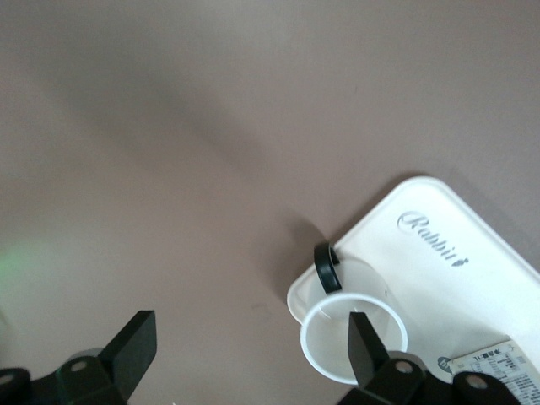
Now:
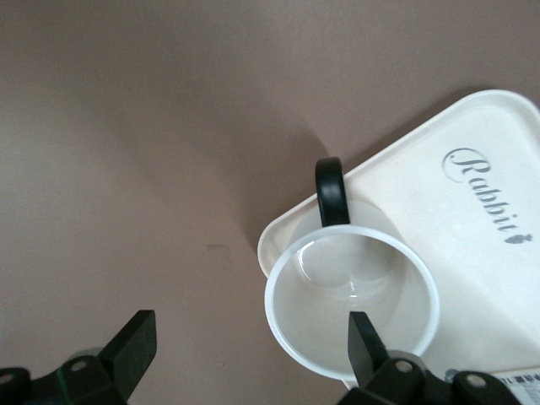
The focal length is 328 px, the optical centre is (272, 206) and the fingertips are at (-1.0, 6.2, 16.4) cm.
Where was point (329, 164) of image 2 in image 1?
[321, 248]
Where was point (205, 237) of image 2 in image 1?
[248, 299]
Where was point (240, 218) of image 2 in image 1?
[269, 283]
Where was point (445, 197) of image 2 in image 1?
[405, 245]
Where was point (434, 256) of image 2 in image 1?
[408, 285]
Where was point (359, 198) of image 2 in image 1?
[348, 257]
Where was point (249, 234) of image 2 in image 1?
[279, 293]
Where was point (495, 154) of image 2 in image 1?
[430, 212]
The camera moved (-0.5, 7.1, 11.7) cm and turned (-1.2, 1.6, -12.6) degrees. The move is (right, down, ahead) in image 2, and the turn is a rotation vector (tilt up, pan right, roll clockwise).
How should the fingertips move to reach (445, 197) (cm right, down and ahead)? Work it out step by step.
In image 1: (405, 245)
Lens distortion: small
Corrected for the turn = (405, 245) rotated by (1.2, -1.6, 12.6) degrees = (383, 264)
Disparity in y = 264 - 197 = 67 px
Pixels from centre = 264 - 206 = 58 px
Depth = (focal length · move down - pixels from centre · move ahead) / disparity = (328 · 7.1 - 58 · 11.7) / 67 = (2328.8 - 678.6) / 67 = 1650.2 / 67 = 24.6 cm
Right of the camera = (x - centre x) · depth / focal length = (445 - 272) · 24.6 / 328 = 13.0 cm
Down from the camera = (y - centre y) · depth / focal length = (197 - 206) · 24.6 / 328 = -0.7 cm
Offset = (right, down, depth) - fingertips = (13.0, -0.7, 24.6) - (-1.0, 6.2, 16.4) = (14.0, -6.9, 8.2) cm
Between the fingers? no
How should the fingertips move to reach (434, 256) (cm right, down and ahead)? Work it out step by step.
In image 1: (408, 285)
Lens distortion: small
Corrected for the turn = (408, 285) rotated by (1.2, -1.6, 12.6) degrees = (377, 303)
Disparity in x = 377 - 434 = -57 px
Pixels from centre = 377 - 272 = 105 px
Depth = (focal length · move right - pixels from centre · move ahead) / disparity = (328 · (-0.5) - 105 · 11.7) / (-57) = (-164 - 1228.5) / (-57) = -1392.5 / (-57) = 24.4 cm
Right of the camera ≈ 12.2 cm
Down from the camera ≈ 3.8 cm
Offset = (right, down, depth) - fingertips = (12.2, 3.8, 24.4) - (-1.0, 6.2, 16.4) = (13.2, -2.4, 8.0) cm
Between the fingers? no
